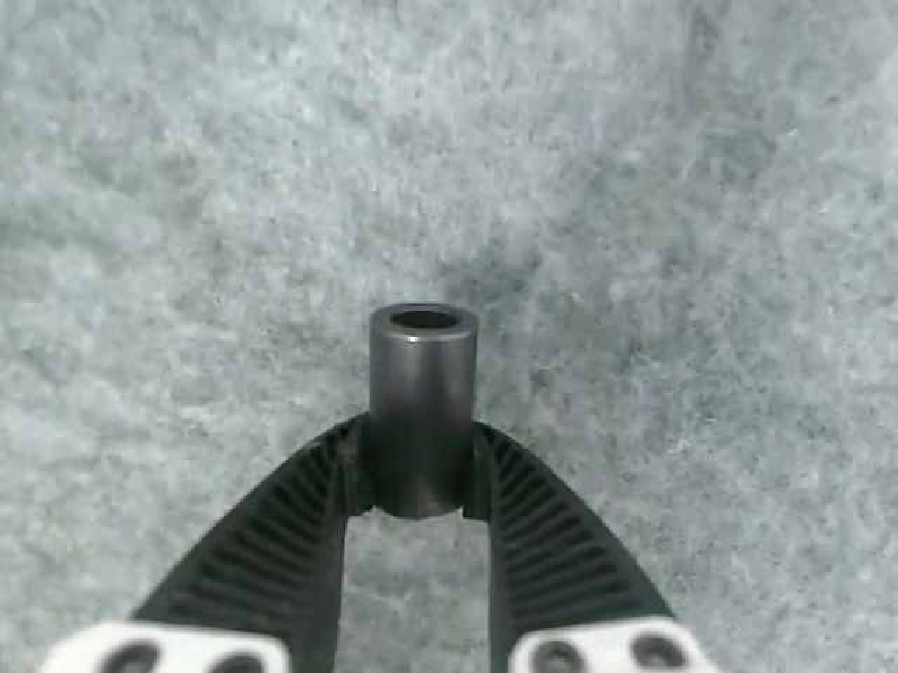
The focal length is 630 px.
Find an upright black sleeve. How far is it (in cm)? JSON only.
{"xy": [423, 400], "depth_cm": 11.0}
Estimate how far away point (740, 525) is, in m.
0.150
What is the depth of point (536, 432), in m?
0.141
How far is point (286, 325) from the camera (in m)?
0.131
